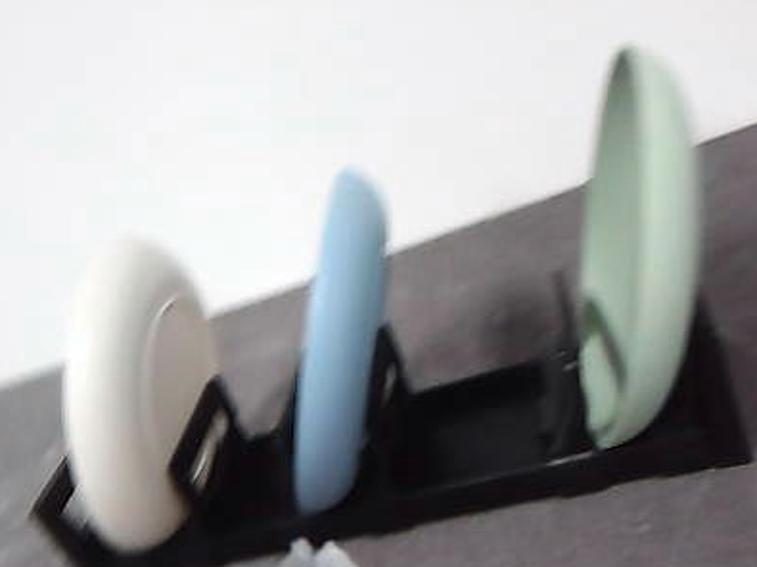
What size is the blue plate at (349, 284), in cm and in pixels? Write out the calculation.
Actual size: about 17.6 cm
Edges: (313, 511), (366, 182)
Size in the image = sqrt((366 - 313)^2 + (511 - 182)^2) = 333 px
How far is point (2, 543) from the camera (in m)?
0.687
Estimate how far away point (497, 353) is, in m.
0.604
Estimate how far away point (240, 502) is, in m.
0.573
